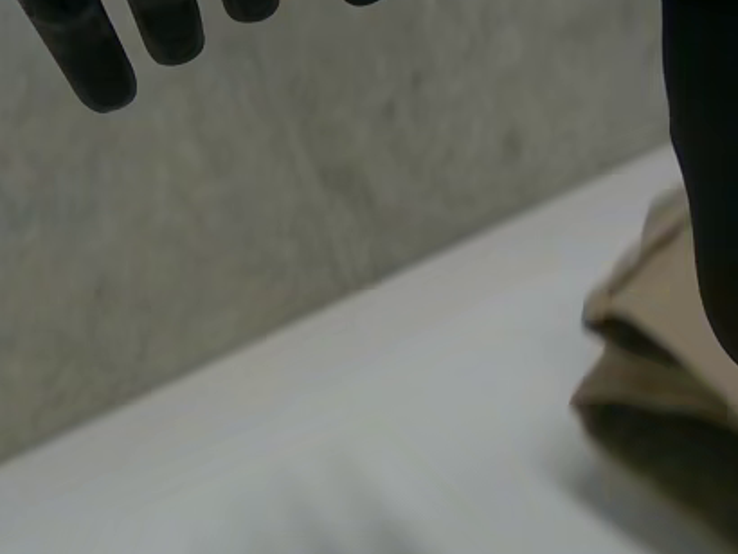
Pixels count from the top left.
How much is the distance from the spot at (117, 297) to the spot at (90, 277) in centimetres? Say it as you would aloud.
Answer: three centimetres
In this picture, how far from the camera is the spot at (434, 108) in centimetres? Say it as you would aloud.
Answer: sixty-nine centimetres
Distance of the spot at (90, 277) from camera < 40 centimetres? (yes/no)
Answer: no
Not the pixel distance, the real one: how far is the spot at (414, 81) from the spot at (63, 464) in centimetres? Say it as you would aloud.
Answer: forty-six centimetres
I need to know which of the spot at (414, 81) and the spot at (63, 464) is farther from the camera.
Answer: the spot at (414, 81)
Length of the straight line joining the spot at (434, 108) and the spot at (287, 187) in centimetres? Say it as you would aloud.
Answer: seventeen centimetres
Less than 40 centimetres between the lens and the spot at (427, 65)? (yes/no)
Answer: no
